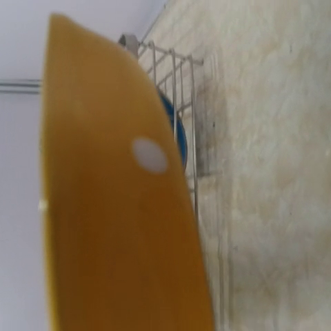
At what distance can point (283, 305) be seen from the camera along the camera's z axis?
307 millimetres

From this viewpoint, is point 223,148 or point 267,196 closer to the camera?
point 267,196

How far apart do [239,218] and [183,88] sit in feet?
0.74

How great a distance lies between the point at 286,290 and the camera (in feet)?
1.00

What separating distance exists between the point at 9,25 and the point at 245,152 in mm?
552

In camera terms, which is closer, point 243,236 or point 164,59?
point 243,236

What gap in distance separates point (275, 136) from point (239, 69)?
100mm

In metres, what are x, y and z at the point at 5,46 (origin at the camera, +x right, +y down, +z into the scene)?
(-0.354, -0.266, 0.716)

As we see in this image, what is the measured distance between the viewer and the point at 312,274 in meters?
0.28

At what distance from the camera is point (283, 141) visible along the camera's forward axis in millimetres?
314

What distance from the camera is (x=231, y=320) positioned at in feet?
1.26

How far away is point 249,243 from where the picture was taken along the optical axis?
362 mm

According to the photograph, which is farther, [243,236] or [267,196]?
[243,236]

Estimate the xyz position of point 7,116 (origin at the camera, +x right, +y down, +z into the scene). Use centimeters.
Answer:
(-42.6, -13.3, 89.1)

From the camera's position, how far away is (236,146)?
38.9cm

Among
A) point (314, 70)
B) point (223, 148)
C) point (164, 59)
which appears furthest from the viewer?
point (164, 59)

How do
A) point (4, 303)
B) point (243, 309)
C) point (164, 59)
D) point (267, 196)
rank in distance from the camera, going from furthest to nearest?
point (4, 303)
point (164, 59)
point (243, 309)
point (267, 196)

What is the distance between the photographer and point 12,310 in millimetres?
789

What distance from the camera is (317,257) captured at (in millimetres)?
271

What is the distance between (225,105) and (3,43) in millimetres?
555

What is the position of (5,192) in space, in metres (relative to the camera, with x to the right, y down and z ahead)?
(-0.407, 0.070, 0.848)

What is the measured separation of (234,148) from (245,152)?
0.02m

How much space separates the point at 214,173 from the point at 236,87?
0.11m
